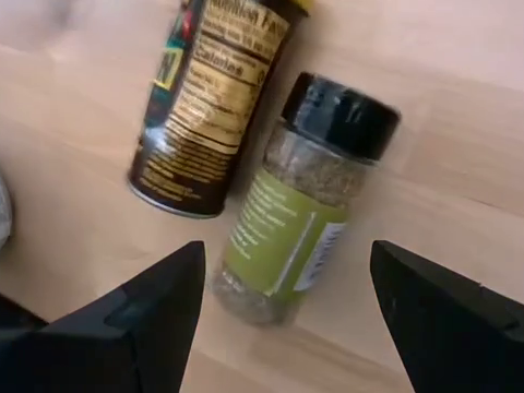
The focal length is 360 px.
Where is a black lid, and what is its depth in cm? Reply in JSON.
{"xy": [341, 117], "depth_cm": 12.8}
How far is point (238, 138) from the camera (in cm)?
14.9
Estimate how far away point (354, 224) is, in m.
0.175
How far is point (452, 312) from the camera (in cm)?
7.0
